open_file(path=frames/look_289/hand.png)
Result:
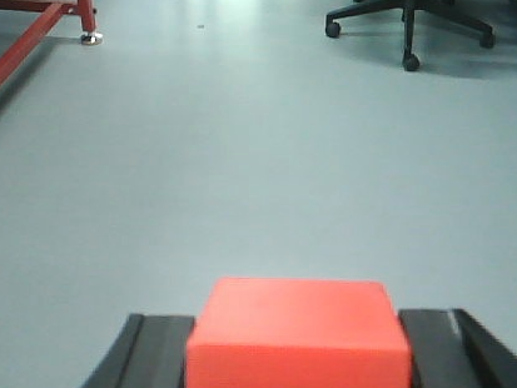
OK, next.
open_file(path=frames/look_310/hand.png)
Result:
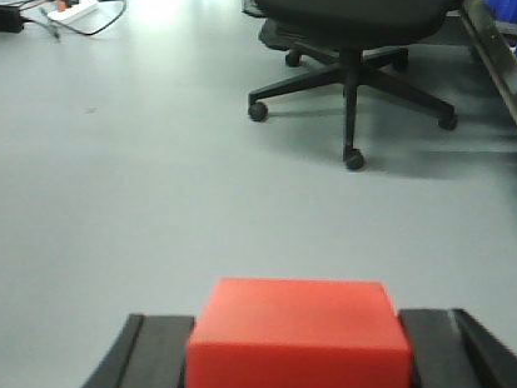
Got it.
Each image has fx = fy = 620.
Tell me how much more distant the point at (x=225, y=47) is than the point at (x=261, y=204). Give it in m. 0.66
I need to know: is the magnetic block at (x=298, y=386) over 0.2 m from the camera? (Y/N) N
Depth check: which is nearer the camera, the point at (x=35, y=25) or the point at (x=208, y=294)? point at (x=208, y=294)
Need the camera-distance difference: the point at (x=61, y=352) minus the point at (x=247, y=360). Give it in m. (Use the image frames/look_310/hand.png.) 1.13
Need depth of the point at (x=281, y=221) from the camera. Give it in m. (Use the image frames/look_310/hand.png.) 1.51
